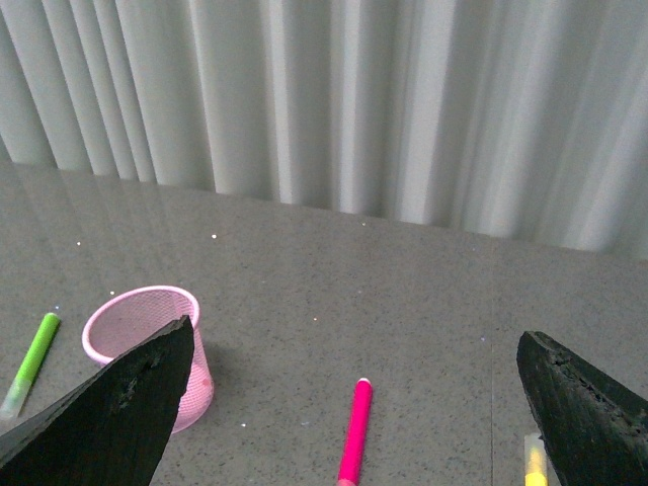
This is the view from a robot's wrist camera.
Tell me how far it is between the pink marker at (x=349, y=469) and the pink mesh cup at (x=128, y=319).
I'd say 227 mm.

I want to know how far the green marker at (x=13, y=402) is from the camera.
Roughly 369 mm.

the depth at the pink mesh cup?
Approximately 357 mm.

